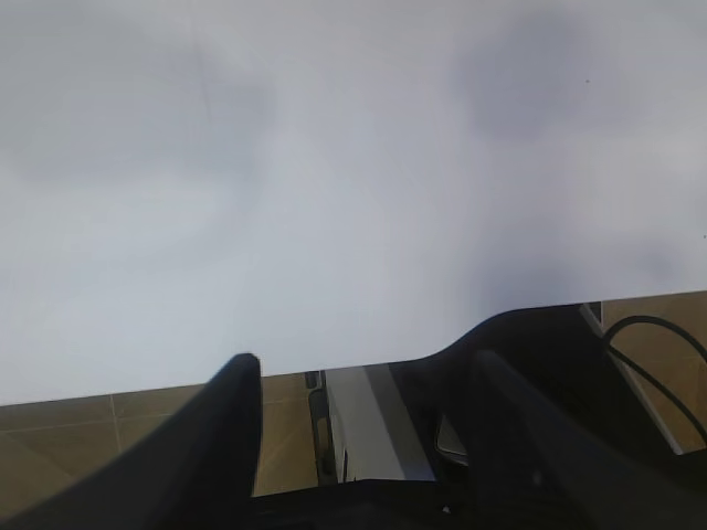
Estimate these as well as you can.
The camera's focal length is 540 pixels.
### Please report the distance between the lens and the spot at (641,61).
Looking through the camera, the spot at (641,61) is about 30 centimetres away.

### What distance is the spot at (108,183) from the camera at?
The spot at (108,183) appears at a camera distance of 29 centimetres.

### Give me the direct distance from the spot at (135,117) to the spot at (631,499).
The 3D distance between the spot at (135,117) and the spot at (631,499) comes to 28 centimetres.

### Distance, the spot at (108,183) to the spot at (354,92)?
The distance separating the spot at (108,183) and the spot at (354,92) is roughly 14 centimetres.

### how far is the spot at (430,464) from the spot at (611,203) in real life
The estimated distance from the spot at (430,464) to the spot at (611,203) is 45 centimetres.

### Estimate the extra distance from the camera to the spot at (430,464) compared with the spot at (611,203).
The range offset of the spot at (430,464) beyond the spot at (611,203) is 34 centimetres.

